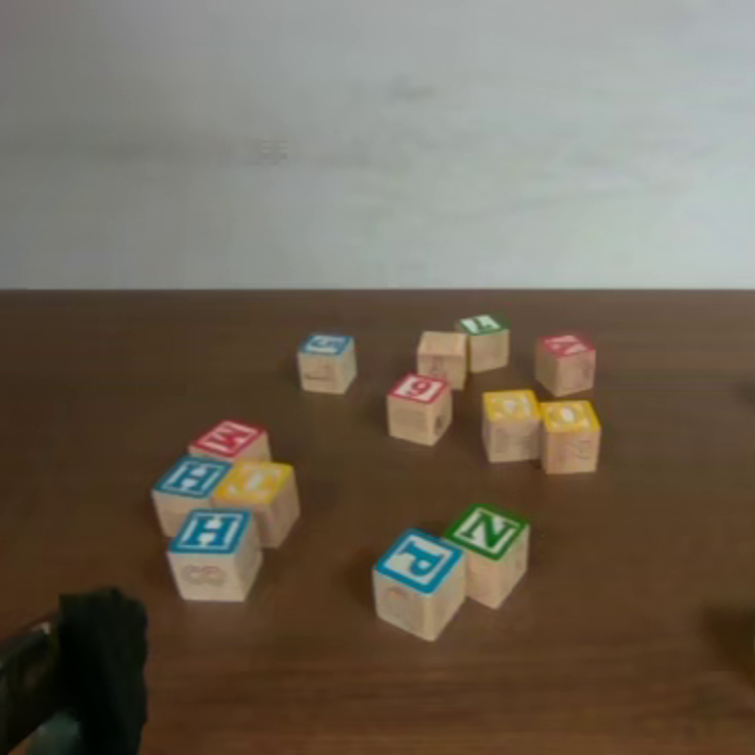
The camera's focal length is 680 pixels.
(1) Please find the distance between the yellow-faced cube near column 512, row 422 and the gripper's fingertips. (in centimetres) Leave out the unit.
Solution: 29.5
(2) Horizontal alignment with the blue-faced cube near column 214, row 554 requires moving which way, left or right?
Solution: left
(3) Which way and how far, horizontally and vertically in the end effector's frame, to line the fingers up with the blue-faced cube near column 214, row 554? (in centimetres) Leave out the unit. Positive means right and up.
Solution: [-11.4, -12.6]
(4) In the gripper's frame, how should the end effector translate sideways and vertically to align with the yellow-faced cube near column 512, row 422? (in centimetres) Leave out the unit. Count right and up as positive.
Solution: [2.0, -12.2]
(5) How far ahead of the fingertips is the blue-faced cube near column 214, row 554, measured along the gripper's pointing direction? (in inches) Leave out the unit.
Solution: 6.3
